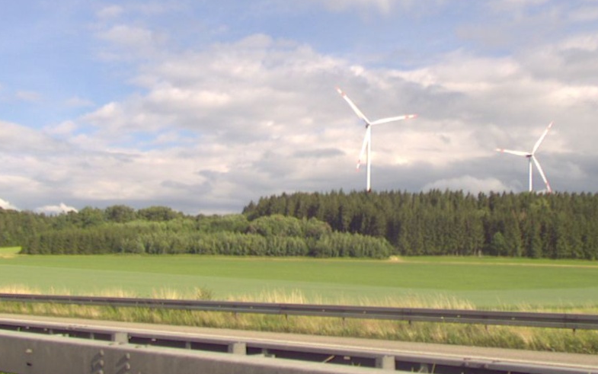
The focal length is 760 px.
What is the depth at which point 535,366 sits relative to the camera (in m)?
12.5

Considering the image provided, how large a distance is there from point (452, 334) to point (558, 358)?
3.53 meters

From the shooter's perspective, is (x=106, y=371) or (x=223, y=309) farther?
(x=223, y=309)

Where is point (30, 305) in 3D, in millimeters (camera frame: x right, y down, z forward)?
(-10434, 4502, 29164)

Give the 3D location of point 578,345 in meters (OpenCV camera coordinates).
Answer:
(5.63, 3.10, 15.19)

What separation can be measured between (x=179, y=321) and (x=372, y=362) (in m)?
11.1

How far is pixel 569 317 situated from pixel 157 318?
42.8 feet

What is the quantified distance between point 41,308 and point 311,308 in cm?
1411

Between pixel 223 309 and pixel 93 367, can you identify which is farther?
pixel 223 309

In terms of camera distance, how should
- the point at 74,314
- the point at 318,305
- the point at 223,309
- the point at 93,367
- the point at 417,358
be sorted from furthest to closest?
the point at 74,314
the point at 223,309
the point at 318,305
the point at 417,358
the point at 93,367

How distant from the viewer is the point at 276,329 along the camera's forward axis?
67.2ft

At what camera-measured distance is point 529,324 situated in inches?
635

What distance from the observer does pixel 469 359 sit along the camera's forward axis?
13552mm

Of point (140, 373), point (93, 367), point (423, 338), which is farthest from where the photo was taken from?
point (423, 338)

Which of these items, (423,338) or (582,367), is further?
(423,338)

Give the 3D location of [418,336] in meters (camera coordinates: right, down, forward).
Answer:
(2.80, 3.40, 17.65)

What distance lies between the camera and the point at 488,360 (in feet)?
44.0

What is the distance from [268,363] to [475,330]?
5952 mm

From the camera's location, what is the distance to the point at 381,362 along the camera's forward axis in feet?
43.2

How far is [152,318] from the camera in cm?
2395

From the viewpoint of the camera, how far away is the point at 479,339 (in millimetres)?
16669

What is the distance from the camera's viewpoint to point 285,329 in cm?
2023

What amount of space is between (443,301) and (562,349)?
3531mm
